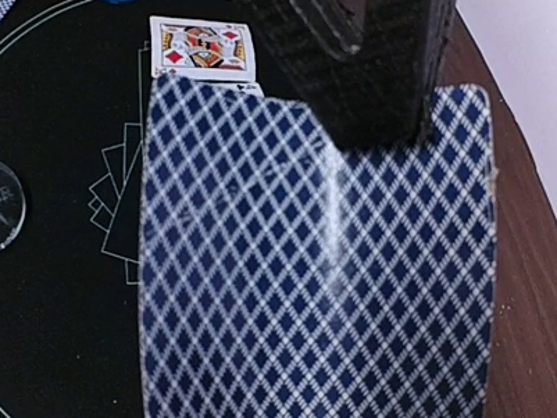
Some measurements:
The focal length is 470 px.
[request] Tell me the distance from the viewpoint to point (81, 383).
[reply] 25.0cm
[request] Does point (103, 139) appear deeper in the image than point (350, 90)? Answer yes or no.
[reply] yes
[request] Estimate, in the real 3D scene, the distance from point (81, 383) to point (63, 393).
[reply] 1.3cm
